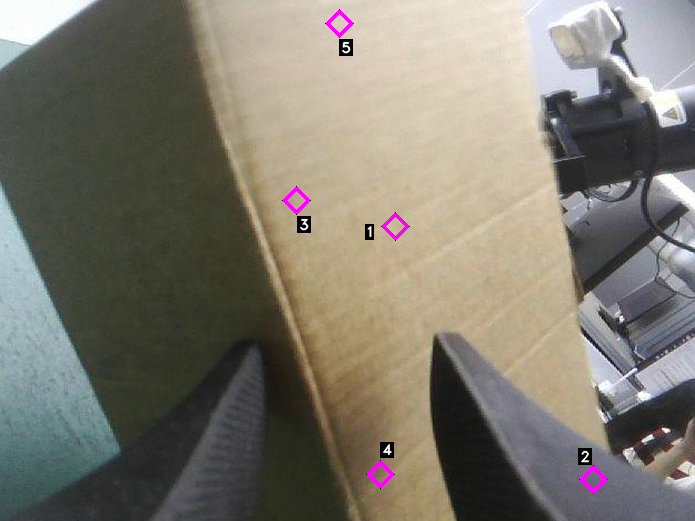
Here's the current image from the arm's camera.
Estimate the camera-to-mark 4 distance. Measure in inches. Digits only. 5.2
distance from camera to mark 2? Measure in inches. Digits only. 2.7
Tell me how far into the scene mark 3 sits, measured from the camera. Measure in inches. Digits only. 4.5
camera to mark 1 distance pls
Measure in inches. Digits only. 5.5
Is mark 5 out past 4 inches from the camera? yes
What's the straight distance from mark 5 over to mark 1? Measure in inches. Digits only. 2.0
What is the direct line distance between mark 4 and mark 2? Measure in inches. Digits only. 2.9
